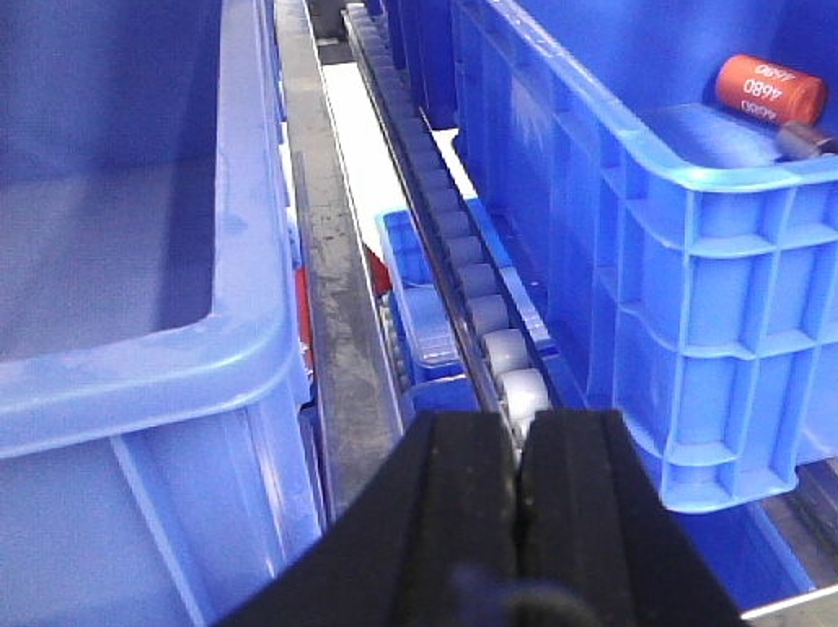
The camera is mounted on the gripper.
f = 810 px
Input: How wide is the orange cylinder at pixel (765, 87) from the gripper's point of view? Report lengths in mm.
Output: 46 millimeters
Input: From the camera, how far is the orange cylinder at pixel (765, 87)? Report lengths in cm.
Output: It's about 66.3 centimeters away.
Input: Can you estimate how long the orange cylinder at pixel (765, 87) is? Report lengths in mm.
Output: It comes to about 90 millimeters.
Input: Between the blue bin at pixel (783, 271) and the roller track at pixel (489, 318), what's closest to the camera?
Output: The blue bin is in front.
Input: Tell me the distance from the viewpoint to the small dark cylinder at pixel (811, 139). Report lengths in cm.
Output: Its depth is about 62.9 centimeters.
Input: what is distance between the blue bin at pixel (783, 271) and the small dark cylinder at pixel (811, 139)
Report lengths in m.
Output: About 0.378 meters, straight-line.
